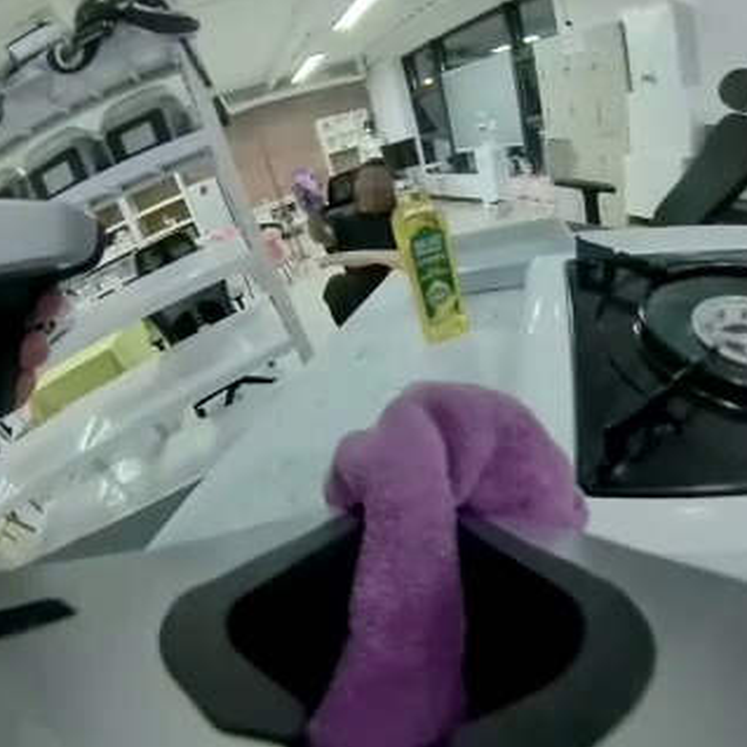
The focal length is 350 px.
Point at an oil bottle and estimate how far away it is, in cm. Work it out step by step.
Position in the image: (431, 271)
Edges: (409, 193), (444, 339)
Apparent size = √((444 − 409)² + (339 − 193)²) = 150 px
Physical size ≈ 15.5 cm
Depth = focal length × physical size ÷ apparent size = 350 × 15.5 ÷ 150 = 36.2 cm
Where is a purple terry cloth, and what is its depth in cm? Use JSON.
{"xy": [440, 473], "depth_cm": 9.4}
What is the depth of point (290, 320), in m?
1.29
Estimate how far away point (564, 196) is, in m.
3.17
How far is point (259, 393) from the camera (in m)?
2.06
